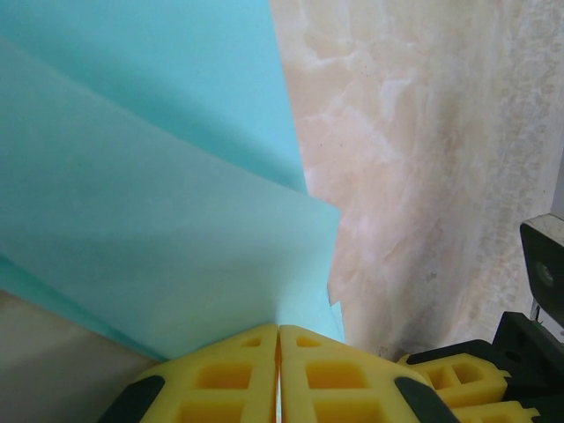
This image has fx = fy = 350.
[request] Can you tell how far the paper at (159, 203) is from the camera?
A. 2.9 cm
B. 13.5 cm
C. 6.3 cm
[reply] C.
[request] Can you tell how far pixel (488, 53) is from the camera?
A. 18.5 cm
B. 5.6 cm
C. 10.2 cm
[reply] A.
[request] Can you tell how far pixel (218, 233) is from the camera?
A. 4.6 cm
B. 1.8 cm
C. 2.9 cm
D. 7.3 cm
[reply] D.
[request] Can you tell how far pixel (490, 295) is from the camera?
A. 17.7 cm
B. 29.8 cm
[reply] B.
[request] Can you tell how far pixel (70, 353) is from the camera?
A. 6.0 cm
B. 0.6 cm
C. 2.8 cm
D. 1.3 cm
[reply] A.
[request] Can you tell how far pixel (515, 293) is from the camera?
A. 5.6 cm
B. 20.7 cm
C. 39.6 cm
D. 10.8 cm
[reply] C.
